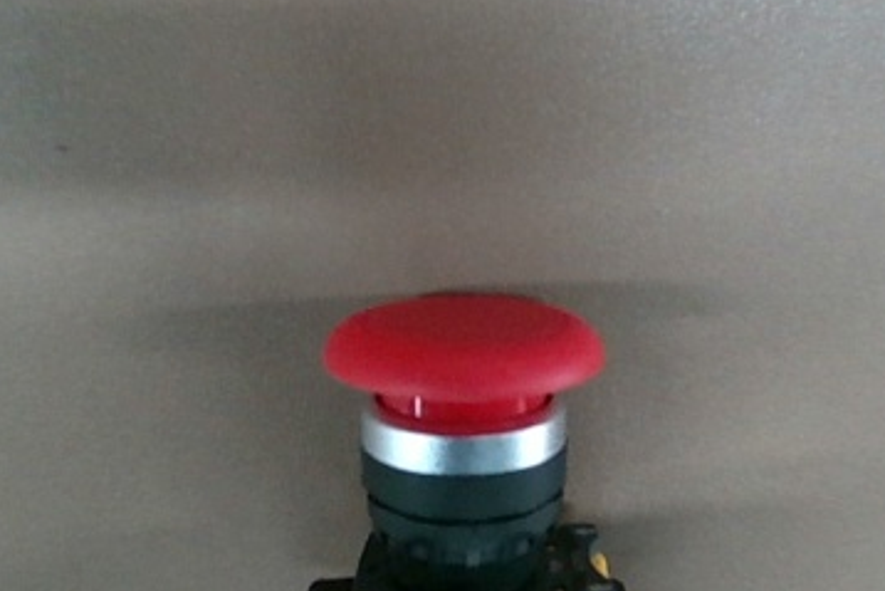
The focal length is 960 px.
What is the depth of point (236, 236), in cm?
14.4
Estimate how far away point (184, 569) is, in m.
0.159
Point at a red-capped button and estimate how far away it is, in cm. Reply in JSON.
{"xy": [453, 362], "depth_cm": 12.3}
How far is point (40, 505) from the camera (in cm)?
15.4
